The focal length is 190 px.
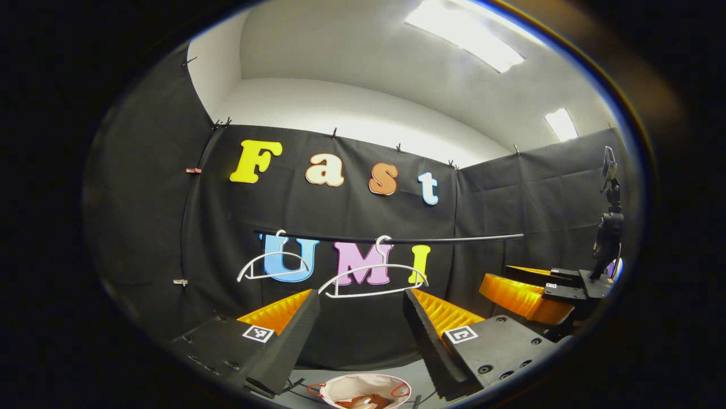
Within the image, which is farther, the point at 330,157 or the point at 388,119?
the point at 388,119

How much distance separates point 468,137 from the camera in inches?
76.74

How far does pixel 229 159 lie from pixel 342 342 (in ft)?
4.808

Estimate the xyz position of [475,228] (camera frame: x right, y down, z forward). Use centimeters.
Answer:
(70.3, 14.0, 96.4)

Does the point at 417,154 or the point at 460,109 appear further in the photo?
the point at 460,109

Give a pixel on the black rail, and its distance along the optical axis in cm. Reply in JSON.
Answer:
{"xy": [453, 240], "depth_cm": 41.4}

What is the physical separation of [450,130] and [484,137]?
2.419ft

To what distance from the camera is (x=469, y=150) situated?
1883 millimetres

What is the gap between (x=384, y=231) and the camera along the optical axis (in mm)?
1082

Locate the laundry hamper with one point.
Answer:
[363, 389]

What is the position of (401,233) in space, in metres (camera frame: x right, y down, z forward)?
(0.243, 0.178, 1.106)

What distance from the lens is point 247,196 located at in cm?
87.3

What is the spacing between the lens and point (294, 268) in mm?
850

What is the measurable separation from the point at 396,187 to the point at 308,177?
0.575 metres

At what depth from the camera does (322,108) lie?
5.141ft

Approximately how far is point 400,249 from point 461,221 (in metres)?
0.443

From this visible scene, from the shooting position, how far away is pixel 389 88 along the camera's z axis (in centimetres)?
180.0

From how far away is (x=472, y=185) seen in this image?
107.5cm

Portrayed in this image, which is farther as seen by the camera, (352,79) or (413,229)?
(352,79)
